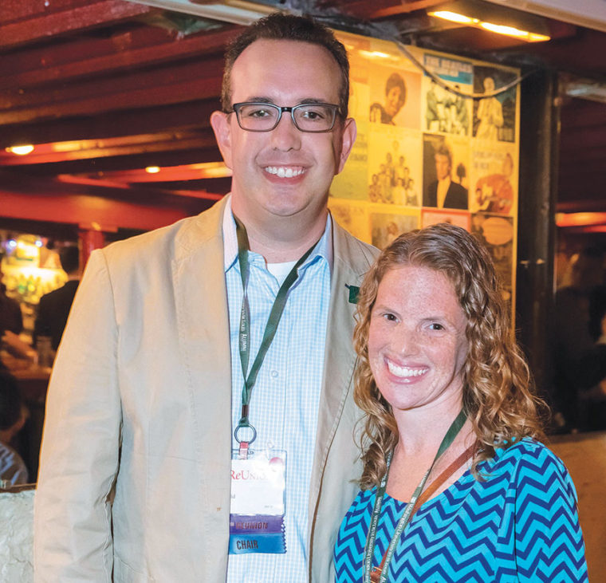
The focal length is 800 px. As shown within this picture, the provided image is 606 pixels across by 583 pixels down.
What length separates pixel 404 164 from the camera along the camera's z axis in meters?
3.51

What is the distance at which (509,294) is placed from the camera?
3.93 meters

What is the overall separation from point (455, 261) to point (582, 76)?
283 cm

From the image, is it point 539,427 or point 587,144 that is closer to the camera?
point 539,427

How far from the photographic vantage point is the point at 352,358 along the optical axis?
190 centimetres

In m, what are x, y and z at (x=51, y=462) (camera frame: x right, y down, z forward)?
(-0.55, 0.37, 1.75)

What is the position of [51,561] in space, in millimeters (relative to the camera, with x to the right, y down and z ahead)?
(-543, 584, 1737)

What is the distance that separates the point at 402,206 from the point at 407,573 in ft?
7.11

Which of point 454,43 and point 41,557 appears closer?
point 41,557

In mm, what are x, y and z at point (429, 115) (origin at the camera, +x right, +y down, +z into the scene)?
(561, -782, 3570)

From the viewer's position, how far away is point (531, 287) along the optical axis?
3982 millimetres

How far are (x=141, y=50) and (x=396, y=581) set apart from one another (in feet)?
6.94

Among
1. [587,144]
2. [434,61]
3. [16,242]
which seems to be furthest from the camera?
[587,144]

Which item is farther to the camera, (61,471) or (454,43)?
(454,43)

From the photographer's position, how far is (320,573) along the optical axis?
1.78 metres

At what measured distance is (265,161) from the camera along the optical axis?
1870mm

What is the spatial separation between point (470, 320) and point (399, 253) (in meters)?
0.22

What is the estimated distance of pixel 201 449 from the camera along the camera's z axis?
1.73 meters

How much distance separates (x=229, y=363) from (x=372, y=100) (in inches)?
75.8

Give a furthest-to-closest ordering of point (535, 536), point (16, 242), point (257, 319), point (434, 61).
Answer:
1. point (434, 61)
2. point (16, 242)
3. point (257, 319)
4. point (535, 536)

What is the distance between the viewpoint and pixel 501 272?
3.86 metres

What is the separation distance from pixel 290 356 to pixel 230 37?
5.18ft

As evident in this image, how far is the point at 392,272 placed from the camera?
1753 mm
